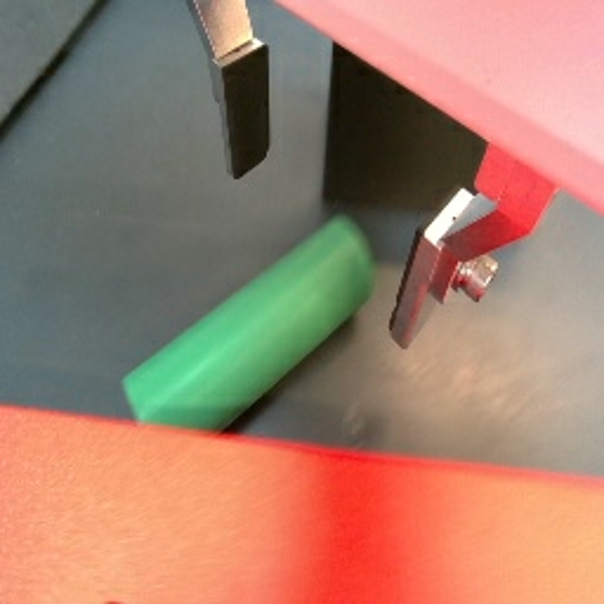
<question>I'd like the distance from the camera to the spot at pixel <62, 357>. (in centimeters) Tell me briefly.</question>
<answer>About 16.5 cm from the camera.</answer>
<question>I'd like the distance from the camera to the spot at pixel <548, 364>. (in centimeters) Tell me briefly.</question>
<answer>About 16.7 cm from the camera.</answer>
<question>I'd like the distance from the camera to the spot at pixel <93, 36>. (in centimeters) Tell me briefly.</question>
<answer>About 29.7 cm from the camera.</answer>
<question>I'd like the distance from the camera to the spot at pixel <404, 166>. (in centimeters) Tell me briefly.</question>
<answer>About 19.2 cm from the camera.</answer>
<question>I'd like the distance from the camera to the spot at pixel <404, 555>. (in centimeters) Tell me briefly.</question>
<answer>About 8.6 cm from the camera.</answer>
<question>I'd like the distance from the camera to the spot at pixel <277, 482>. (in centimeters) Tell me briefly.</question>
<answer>About 9.3 cm from the camera.</answer>
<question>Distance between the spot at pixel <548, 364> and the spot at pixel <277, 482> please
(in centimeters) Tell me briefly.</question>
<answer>About 14.2 cm apart.</answer>
